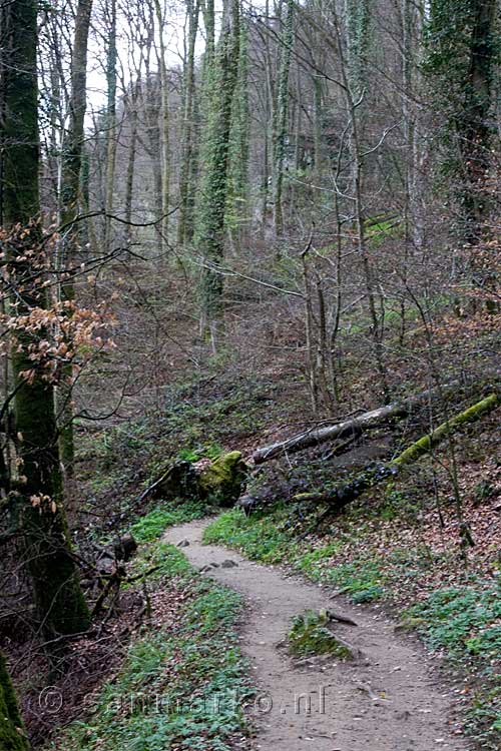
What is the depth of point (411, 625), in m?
7.508
